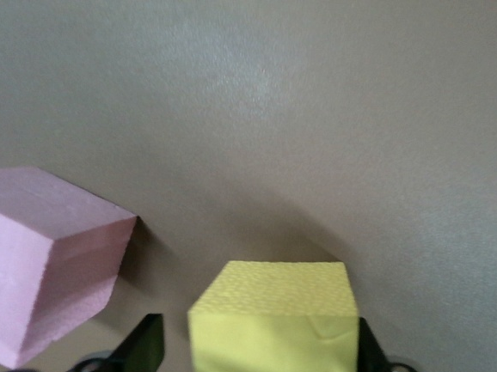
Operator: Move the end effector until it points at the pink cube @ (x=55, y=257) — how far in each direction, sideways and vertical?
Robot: Left 0.075 metres, up 0.047 metres
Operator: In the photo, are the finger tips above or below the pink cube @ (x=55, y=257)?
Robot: Below
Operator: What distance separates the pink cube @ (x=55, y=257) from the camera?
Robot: Approximately 0.127 metres
